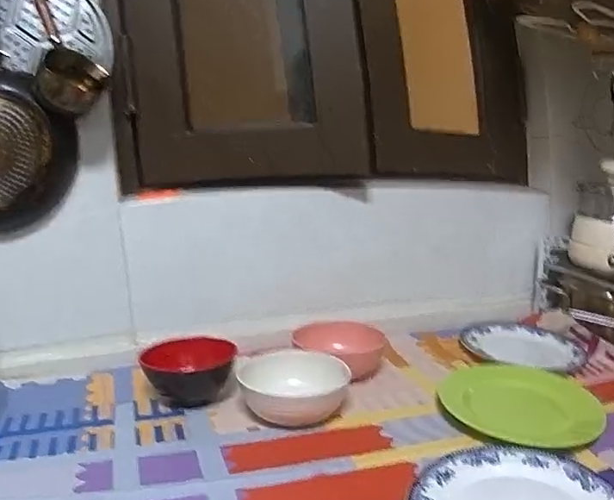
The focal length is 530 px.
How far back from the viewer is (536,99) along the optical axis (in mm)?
918

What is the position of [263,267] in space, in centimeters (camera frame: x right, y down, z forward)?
(-6.2, 2.5, 74.9)

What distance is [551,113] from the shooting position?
892mm

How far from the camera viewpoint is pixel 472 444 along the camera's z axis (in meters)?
0.510

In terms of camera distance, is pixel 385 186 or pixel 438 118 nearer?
pixel 385 186

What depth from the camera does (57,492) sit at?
404 mm

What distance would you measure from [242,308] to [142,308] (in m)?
0.142

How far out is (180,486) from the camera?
428 mm

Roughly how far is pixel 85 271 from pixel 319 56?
43.9 centimetres

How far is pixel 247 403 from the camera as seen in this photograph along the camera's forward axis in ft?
1.802

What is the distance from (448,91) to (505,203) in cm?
21.5

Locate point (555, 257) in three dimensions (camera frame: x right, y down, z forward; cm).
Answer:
(45.1, -1.3, 88.6)

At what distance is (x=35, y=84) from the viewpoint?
545 millimetres

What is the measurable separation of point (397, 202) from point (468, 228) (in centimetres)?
14.3

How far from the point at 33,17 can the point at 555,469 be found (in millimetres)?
784

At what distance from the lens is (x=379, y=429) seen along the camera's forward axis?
1.772 feet

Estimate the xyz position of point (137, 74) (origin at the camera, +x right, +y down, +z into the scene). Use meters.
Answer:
(-0.224, -0.261, 0.707)

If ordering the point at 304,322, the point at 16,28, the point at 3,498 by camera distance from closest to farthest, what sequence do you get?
the point at 3,498
the point at 16,28
the point at 304,322

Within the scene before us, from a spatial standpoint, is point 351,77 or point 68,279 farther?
point 351,77

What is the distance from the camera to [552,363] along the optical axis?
73.2 centimetres

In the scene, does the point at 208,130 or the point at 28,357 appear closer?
the point at 28,357

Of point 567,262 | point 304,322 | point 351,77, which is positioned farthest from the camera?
point 567,262

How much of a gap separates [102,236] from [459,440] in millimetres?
505
